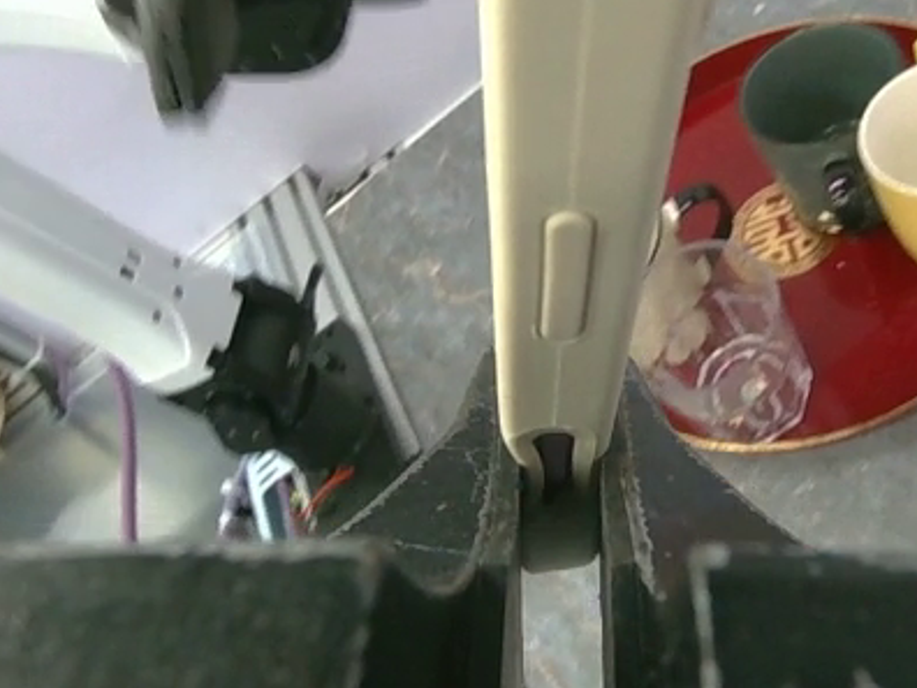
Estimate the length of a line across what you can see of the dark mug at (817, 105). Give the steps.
Physical span ≈ 11.0 cm
Endpoints: (801, 220), (829, 26)
Span in pixels = √((829 - 801)² + (220 - 26)²) = 196 px
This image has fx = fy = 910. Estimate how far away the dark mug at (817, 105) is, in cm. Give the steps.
Distance from the camera = focal length · physical span / span in pixels = 910 · 11.0 / 196 = 51.1 cm
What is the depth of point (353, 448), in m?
0.596
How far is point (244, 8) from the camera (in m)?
0.176
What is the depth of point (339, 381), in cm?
61.4
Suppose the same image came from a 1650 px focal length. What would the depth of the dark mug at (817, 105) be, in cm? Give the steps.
Distance from the camera = focal length · physical span / span in pixels = 1650 · 11.0 / 196 = 92.6 cm
